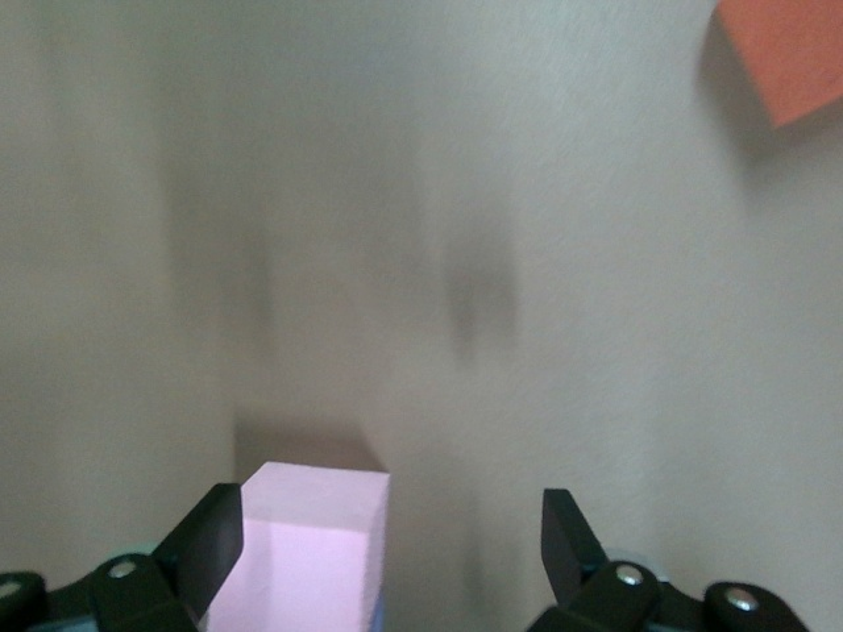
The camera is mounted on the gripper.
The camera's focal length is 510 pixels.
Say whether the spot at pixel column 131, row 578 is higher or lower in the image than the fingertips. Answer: lower
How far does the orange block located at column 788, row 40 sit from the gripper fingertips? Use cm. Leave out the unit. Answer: 23.0
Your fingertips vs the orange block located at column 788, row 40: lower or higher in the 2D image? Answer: lower
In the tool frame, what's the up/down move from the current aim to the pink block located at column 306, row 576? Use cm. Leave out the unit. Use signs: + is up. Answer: -3.6
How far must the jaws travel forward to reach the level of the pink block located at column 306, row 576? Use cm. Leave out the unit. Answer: 2.4
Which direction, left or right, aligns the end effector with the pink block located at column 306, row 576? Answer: left
